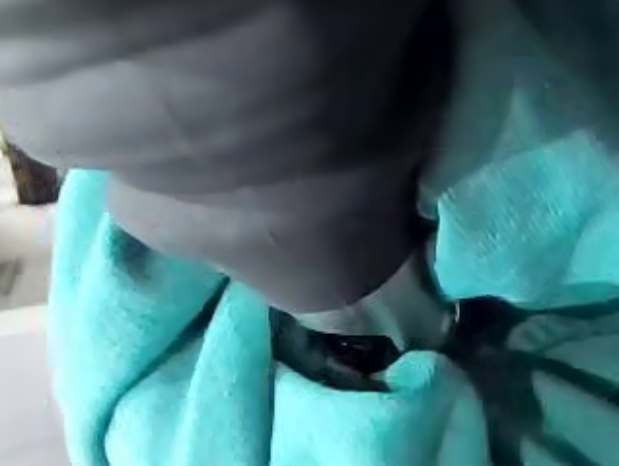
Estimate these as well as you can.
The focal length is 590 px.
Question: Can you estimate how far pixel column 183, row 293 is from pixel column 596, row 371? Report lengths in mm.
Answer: around 65 mm

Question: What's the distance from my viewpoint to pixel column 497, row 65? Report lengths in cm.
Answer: around 6.5 cm

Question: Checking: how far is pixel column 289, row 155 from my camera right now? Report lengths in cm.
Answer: around 6.2 cm

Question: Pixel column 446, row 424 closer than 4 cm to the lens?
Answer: no

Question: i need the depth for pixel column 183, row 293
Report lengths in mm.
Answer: around 96 mm

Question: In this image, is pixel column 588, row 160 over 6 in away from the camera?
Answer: no

